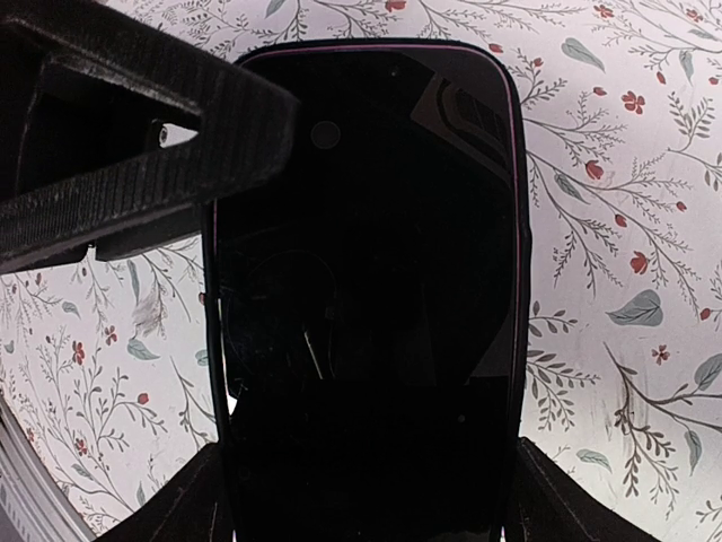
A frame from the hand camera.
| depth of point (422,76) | 84 mm |
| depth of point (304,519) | 86 mm |
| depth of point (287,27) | 244 mm |
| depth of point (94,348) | 236 mm |
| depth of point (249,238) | 87 mm |
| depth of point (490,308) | 87 mm |
